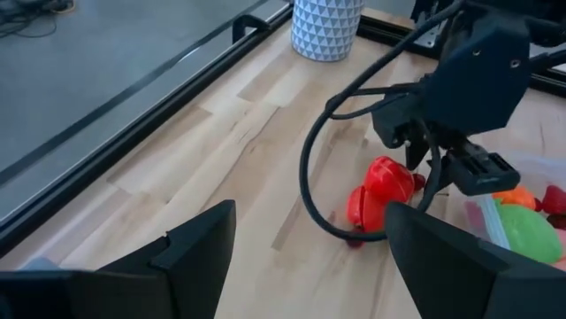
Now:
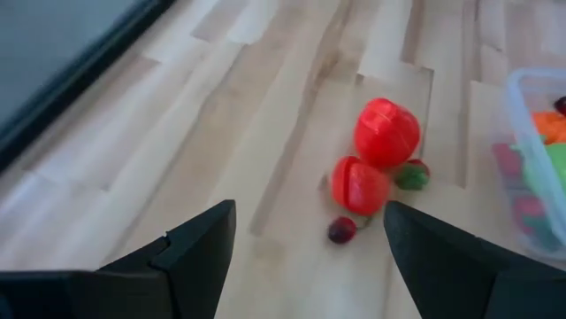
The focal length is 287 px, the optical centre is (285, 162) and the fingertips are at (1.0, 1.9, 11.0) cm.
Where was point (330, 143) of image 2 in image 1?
[341, 186]
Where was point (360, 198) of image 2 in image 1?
[365, 222]
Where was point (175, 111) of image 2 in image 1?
[222, 150]
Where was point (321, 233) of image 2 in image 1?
[332, 247]
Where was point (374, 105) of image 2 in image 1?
[380, 160]
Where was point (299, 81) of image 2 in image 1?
[318, 139]
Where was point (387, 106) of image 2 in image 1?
[390, 163]
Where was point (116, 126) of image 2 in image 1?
[177, 157]
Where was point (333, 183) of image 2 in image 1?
[349, 205]
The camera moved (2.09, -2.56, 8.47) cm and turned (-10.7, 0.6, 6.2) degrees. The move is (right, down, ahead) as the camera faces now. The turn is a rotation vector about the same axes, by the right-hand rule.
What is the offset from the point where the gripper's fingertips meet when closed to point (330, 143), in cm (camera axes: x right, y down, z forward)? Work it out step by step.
Same point in image 1: (341, 186)
Lens distortion: small, but the point shifts too little to triangulate reliably
Depth ≈ 29.0 cm
Right of the camera = (x - centre x) × depth / focal length = (330 - 285) × 29.0 / 287 = 4.5 cm
Down from the camera = (y - centre y) × depth / focal length = (143 - 162) × 29.0 / 287 = -1.9 cm
From the fingertips = (right, down, depth) - fingertips = (4.5, -1.9, 29.0) - (1.0, 1.9, 11.0) = (3.5, -3.8, 18.0) cm
Would closing now pinch that exact spot? no
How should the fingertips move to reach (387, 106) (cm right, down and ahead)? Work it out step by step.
Same point in image 1: (390, 163)
Lens distortion: small
With the camera's turn undone = (390, 163) rotated by (10.7, -0.6, -6.2) degrees = (385, 98)
Shift in y = 98 - 106 = -8 px, too small to triangulate
Depth ≈ 24.7 cm
Right of the camera = (x - centre x) × depth / focal length = (387 - 285) × 24.7 / 287 = 8.8 cm
Down from the camera = (y - centre y) × depth / focal length = (106 - 162) × 24.7 / 287 = -4.8 cm
From the fingertips = (right, down, depth) - fingertips = (8.8, -4.8, 24.7) - (1.0, 1.9, 11.0) = (7.8, -6.7, 13.7) cm
Would closing now pinch that exact spot? no
